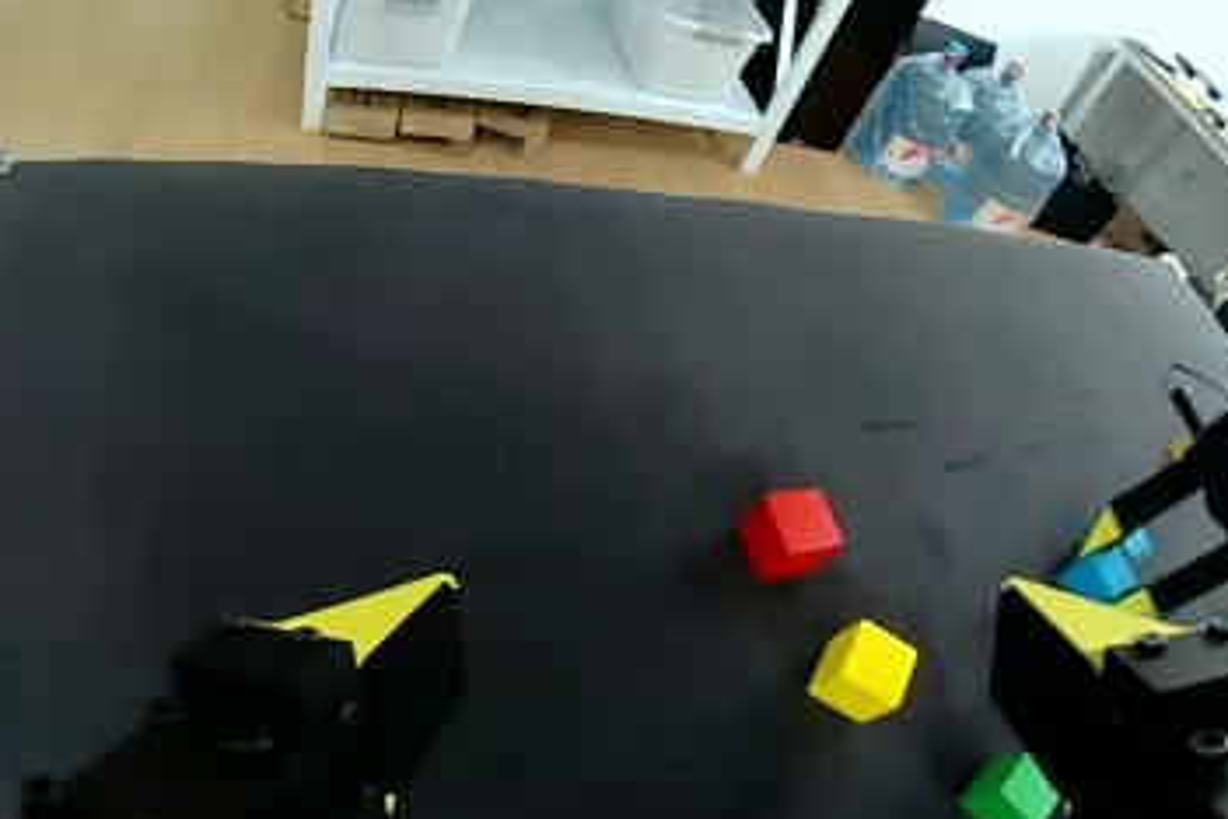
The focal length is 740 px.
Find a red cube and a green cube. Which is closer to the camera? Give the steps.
Red cube: at (788, 533), depth: about 29.8 cm
Green cube: at (1009, 796), depth: about 24.6 cm
Depths: 24.6 < 29.8
Closer: green cube
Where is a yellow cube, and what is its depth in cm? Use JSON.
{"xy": [869, 663], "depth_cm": 26.9}
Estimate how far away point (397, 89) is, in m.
1.325
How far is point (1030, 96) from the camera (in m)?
2.520
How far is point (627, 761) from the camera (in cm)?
23.3
